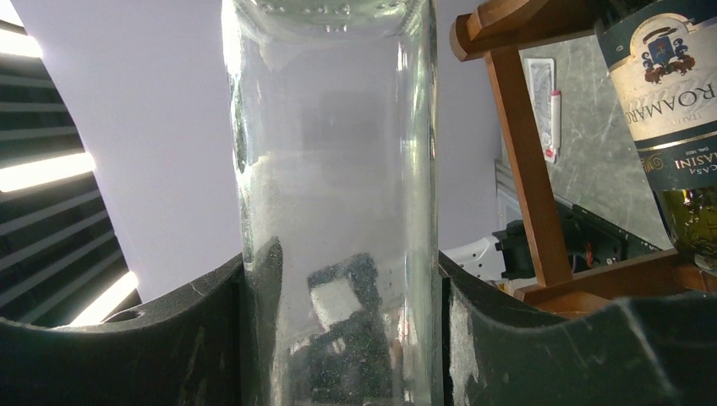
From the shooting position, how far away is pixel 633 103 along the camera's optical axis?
0.213 meters

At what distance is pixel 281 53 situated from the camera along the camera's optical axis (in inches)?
3.42

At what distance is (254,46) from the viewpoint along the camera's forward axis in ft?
0.284

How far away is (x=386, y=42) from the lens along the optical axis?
0.088 meters

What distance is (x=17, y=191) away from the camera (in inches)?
85.11

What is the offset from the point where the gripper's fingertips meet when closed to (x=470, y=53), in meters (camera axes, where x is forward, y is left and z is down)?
(0.113, -0.081, -0.125)

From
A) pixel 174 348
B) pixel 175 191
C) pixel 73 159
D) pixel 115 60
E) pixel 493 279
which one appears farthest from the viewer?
pixel 73 159

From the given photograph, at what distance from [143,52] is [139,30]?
0.040 meters

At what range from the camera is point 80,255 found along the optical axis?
245.4 cm

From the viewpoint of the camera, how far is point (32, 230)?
7.217 ft

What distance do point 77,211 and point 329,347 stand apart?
3122mm

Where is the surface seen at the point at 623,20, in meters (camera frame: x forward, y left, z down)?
(0.204, -0.145, -0.102)

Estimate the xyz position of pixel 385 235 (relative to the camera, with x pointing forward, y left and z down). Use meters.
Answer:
(0.095, -0.005, 0.009)

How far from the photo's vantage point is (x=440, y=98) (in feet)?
2.588

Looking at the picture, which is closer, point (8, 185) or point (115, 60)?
point (115, 60)

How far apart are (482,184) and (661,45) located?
2.325ft

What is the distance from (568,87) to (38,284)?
2.837 meters

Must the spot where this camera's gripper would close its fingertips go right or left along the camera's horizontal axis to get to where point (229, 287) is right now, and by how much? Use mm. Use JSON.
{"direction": "left", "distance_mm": 29}

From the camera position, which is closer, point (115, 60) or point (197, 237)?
point (115, 60)

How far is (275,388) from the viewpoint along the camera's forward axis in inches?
3.85

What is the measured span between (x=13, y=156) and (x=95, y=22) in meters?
2.287

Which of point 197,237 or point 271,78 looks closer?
point 271,78

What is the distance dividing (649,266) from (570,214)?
0.375 m

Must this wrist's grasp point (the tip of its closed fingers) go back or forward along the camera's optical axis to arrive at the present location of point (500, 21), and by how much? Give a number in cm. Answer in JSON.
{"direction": "forward", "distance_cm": 8.7}

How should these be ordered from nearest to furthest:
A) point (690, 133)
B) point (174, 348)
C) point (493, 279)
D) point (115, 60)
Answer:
point (174, 348), point (690, 133), point (493, 279), point (115, 60)

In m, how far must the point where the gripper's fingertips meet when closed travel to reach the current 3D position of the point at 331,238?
0.057

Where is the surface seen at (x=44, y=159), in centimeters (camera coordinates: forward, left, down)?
(243.2, 215.3, -28.0)
